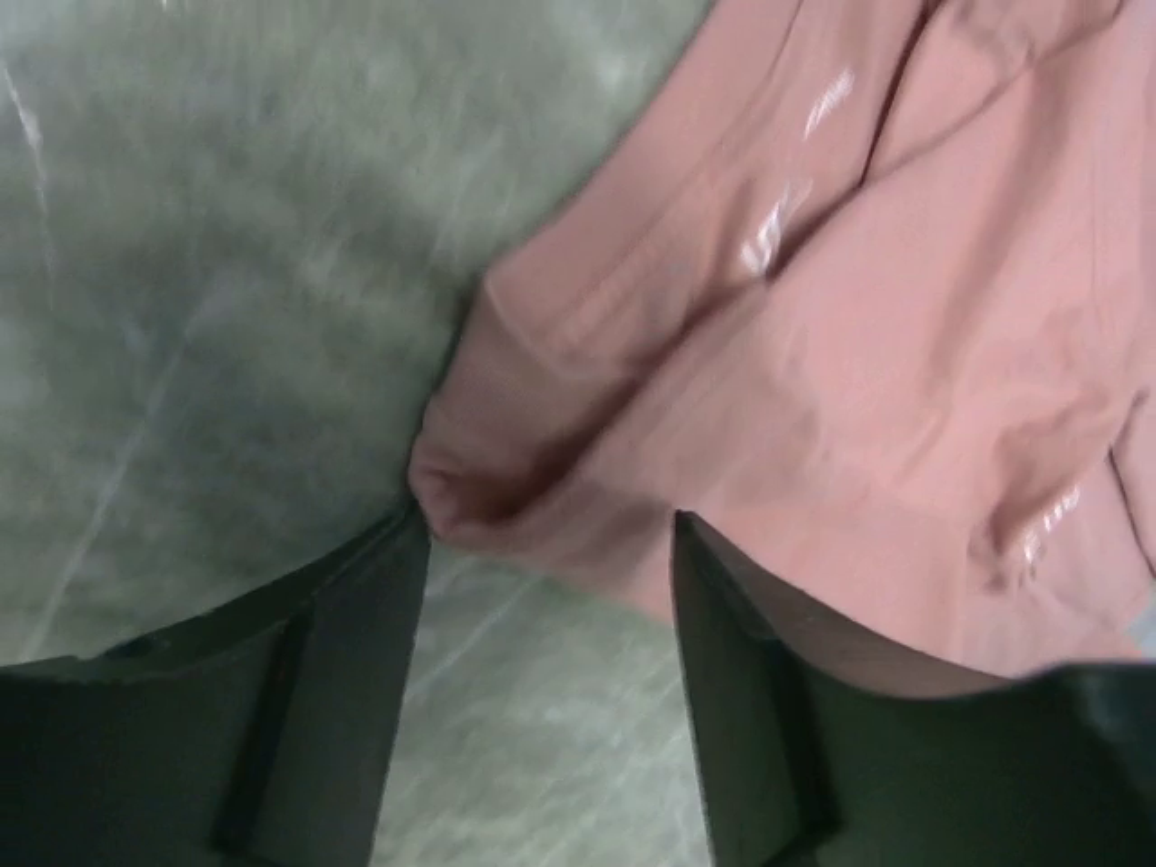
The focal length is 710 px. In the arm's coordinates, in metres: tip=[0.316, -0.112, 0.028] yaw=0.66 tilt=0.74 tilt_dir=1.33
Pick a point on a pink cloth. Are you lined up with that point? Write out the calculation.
Pink cloth: at (837, 316)
Where the gripper would land, going straight down: (547, 522)
Gap right in the picture ≈ 0.098 m
Gap up in the picture ≈ 0.028 m
Picture right, in the arm's axes = (cos(yaw), sin(yaw)) = (cos(0.66), sin(0.66)) = (0.790, 0.613)
Picture up, in the arm's axes = (-sin(yaw), cos(yaw)) = (-0.613, 0.790)
Move = gap right · picture right + gap up · picture up = 0.098 · (0.790, 0.613) + 0.028 · (-0.613, 0.790) = (0.060, 0.082) m
Goal = tip + move = (0.316, -0.112) + (0.060, 0.082) = (0.376, -0.030) m
Distance to move = √(0.060² + 0.082²) = 0.102 m
Lined up (within 0.02 m)? 0.102 ≥ 0.02, so no
